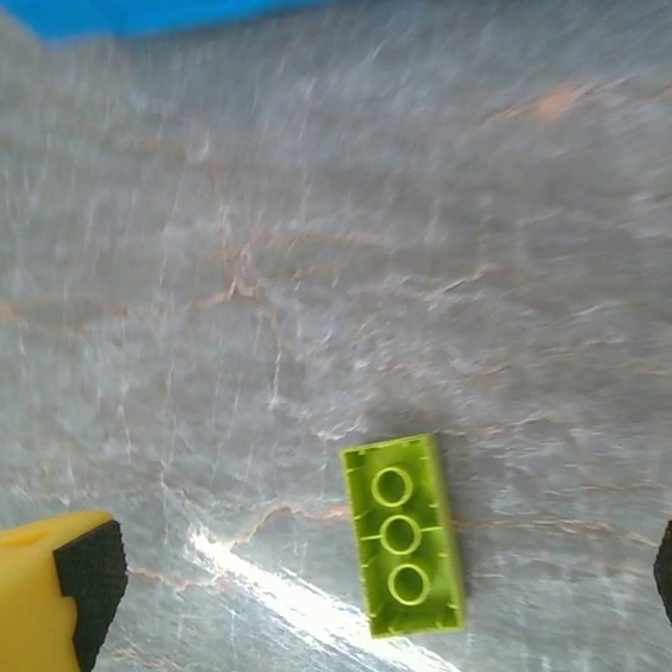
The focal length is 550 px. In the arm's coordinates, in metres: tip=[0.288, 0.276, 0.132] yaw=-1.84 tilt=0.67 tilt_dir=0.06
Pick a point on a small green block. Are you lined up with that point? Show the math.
Small green block: pixel (408, 556)
Going straight down, the gripper lands at: (467, 478)
Gap right in the image ≈ -0.020 m
Gap up in the image ≈ -0.026 m
Image right, in the arm's axes = (cos(yaw), sin(yaw)) = (cos(-1.84), sin(-1.84)) = (-0.266, -0.964)
Image up, in the arm's axes = (-sin(yaw), cos(yaw)) = (0.964, -0.266)
Move = gap right × image right + gap up × image up = -0.020 × (-0.266, -0.964) + (-0.026) × (0.964, -0.266) = (-0.020, 0.026) m
New position = tip + move = (0.288, 0.276) + (-0.020, 0.026) = (0.268, 0.302) m
Length of the move = √((-0.020)² + 0.026²) = 0.033 m
Lined up (within 0.02 m)? 0.033 ≥ 0.02, so no
